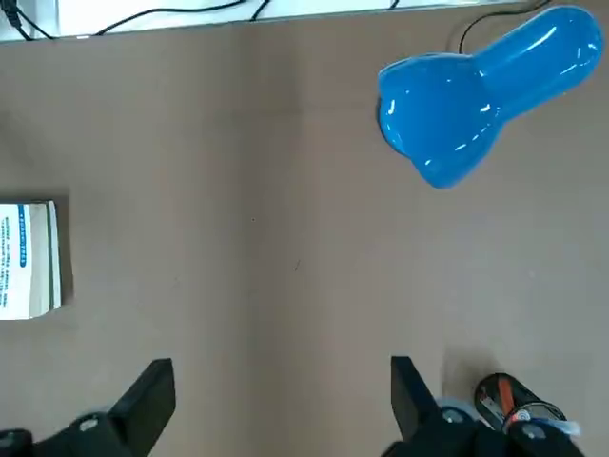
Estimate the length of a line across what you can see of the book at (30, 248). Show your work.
Actual size ≈ 16.7 cm
Endpoints: (30, 204), (30, 318)
Size in pixels = 318 - 204 = 114 px
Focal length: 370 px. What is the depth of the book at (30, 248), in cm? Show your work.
Distance = focal length · actual size / size in pixels = 370 · 16.7 / 114 = 54.2 cm
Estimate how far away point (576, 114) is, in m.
0.560
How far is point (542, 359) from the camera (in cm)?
58.0
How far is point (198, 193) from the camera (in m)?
0.574
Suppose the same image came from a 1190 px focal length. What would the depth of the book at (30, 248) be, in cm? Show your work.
Distance = focal length · actual size / size in pixels = 1190 · 16.7 / 114 = 174.3 cm
